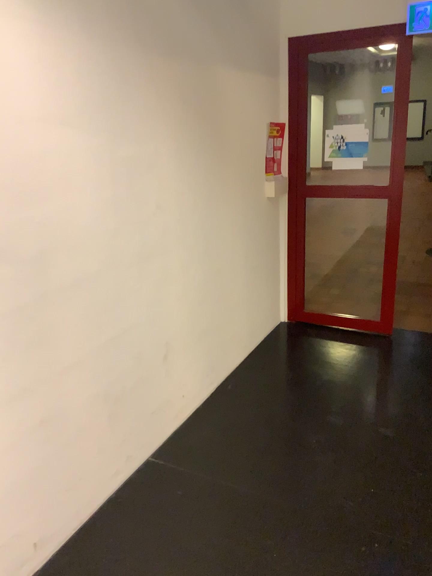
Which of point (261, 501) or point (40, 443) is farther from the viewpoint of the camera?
point (261, 501)

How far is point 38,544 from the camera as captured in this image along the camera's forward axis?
5.81ft

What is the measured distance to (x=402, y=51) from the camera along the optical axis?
9.98 feet

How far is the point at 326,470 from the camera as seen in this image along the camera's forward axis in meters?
2.21

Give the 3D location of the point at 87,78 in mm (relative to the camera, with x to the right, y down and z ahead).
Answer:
(-464, -739, 1748)

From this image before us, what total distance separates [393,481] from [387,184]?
2.01m

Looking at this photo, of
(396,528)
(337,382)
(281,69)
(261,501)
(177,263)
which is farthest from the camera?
(281,69)

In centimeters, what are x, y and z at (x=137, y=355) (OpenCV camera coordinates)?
(-36, 34, 222)

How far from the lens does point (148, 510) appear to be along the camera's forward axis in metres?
2.01

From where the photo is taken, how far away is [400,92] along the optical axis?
3.12m

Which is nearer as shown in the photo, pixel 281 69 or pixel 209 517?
pixel 209 517

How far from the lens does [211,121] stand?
2613 mm

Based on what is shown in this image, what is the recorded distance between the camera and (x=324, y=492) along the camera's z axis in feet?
6.80

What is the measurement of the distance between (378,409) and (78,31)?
7.63ft

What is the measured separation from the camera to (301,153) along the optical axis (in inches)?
140

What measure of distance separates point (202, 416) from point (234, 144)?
5.26ft

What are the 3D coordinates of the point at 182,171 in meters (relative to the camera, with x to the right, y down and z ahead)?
(-0.16, -0.55, 2.40)

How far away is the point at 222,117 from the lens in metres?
2.72

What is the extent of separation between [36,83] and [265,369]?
223cm

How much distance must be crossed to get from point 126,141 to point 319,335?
2268 mm

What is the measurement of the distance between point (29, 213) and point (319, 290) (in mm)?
3414

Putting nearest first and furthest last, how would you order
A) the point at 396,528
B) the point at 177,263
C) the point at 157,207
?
1. the point at 396,528
2. the point at 157,207
3. the point at 177,263

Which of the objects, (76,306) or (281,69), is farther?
(281,69)
